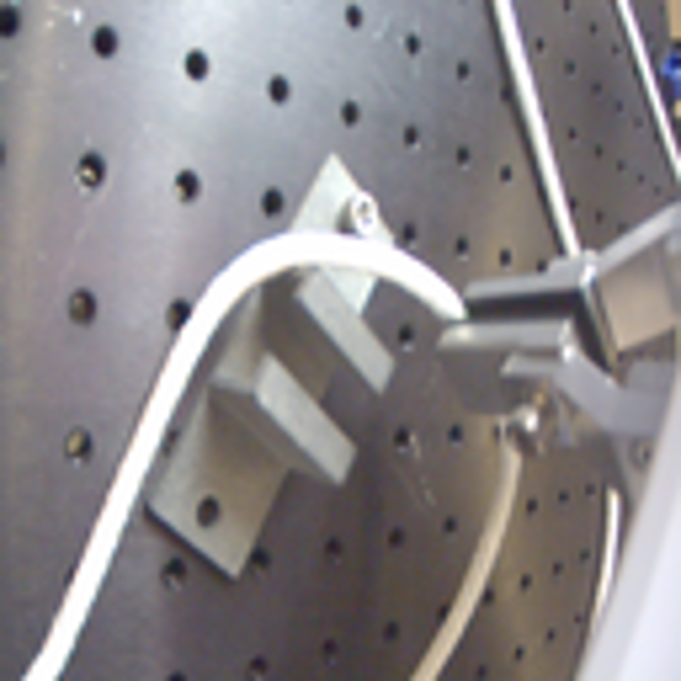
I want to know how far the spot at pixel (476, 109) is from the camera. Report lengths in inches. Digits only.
7.7
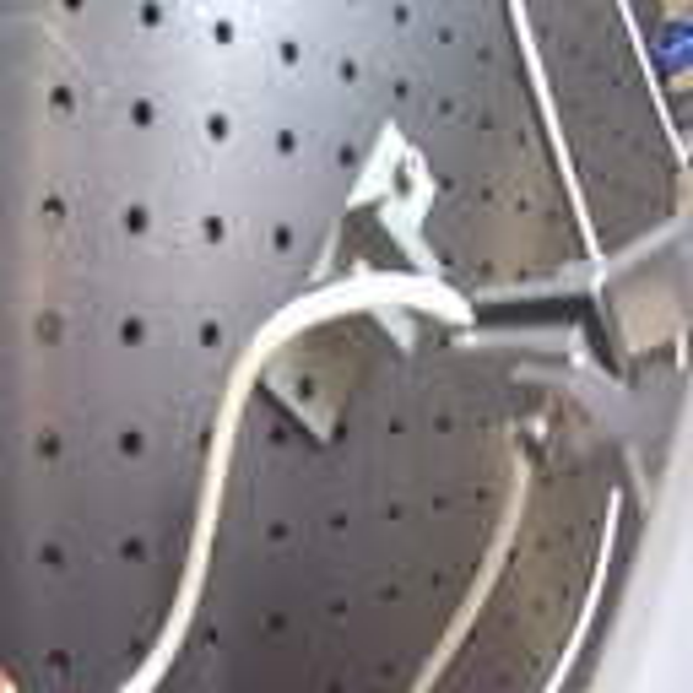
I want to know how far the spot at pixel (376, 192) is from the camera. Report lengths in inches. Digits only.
8.0
